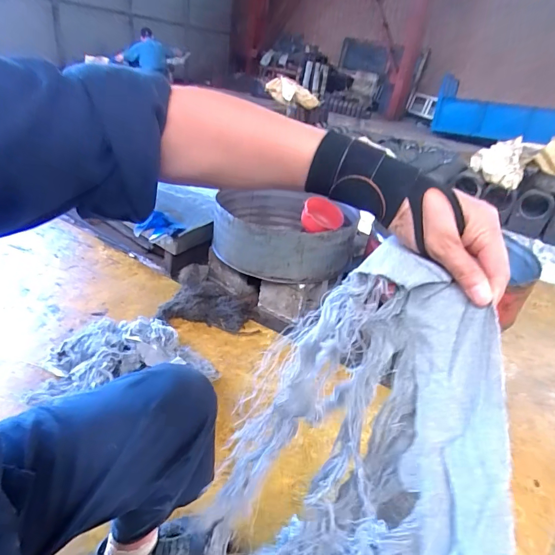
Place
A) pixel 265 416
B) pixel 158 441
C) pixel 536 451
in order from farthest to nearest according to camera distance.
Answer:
pixel 536 451, pixel 158 441, pixel 265 416

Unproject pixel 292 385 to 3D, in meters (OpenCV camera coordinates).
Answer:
(0.015, 0.110, 0.386)

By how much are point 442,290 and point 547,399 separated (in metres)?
1.207

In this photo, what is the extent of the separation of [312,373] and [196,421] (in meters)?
0.197

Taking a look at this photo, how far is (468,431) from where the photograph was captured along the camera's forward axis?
29.4 centimetres

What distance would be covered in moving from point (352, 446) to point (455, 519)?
9.5 cm

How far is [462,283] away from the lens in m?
0.301

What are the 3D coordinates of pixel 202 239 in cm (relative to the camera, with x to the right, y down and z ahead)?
(-31.0, -15.6, 156.6)

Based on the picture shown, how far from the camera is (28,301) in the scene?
133.1cm

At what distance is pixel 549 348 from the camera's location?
1409mm

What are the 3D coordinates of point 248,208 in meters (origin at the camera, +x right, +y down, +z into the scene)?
(-0.128, -0.307, 1.684)

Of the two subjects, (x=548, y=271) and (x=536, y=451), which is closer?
(x=536, y=451)

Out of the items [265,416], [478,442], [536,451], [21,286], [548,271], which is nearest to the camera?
[478,442]

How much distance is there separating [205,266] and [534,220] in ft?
6.890

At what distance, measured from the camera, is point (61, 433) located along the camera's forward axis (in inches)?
17.15

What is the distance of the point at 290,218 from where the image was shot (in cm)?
171.4

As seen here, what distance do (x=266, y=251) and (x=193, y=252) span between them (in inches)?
17.67

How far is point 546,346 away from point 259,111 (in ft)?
5.088

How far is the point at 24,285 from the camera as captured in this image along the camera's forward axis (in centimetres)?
139.0

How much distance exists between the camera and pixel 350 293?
340 mm

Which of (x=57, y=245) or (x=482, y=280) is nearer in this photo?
(x=482, y=280)

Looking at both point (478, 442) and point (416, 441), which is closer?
point (478, 442)

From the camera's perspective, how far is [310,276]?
1.300 meters
